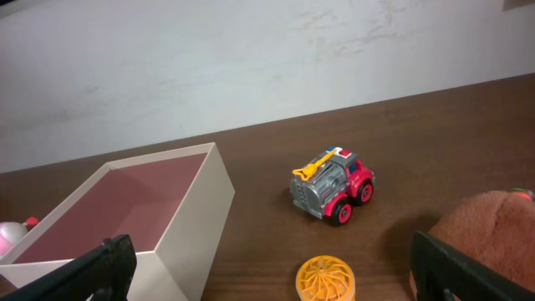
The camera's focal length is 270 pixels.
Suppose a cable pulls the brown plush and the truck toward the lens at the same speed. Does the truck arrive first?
no

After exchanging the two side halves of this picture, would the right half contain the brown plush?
no

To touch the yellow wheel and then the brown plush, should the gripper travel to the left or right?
right

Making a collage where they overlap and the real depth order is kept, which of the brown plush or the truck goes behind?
the truck

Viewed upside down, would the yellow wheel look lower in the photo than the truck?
no

